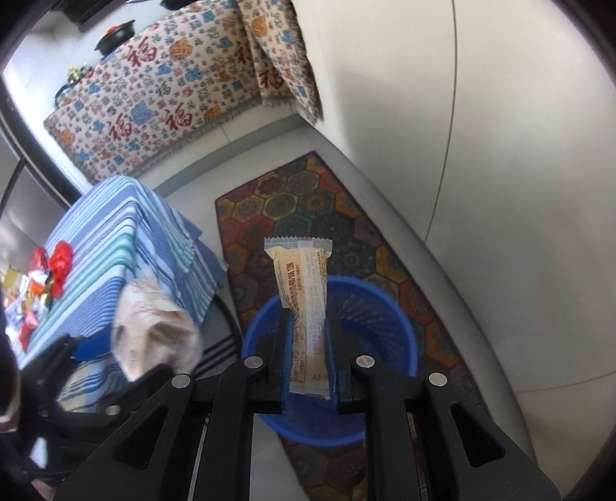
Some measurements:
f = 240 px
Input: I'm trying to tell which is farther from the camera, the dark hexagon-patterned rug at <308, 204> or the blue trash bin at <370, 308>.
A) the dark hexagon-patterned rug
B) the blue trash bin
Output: A
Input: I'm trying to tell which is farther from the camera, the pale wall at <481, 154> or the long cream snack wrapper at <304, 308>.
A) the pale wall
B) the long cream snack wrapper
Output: A
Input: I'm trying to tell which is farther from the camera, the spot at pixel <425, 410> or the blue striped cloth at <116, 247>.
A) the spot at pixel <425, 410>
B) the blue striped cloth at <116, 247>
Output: B
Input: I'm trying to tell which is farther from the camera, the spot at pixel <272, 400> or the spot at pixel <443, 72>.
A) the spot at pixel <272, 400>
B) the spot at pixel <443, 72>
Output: B
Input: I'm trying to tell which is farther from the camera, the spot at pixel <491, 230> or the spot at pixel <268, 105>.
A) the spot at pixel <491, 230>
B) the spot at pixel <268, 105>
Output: B
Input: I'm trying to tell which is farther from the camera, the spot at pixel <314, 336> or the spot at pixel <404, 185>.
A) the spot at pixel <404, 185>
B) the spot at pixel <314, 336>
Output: A
